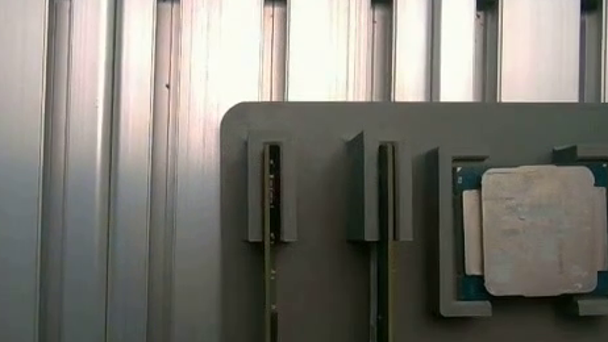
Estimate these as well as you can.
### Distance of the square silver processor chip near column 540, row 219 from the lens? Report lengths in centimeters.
17.1 centimeters.

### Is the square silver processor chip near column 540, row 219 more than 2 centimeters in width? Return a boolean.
True

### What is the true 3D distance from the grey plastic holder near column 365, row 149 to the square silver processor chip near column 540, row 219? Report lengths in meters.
0.065 meters.

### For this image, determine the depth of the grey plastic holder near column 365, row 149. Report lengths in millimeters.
162 millimeters.

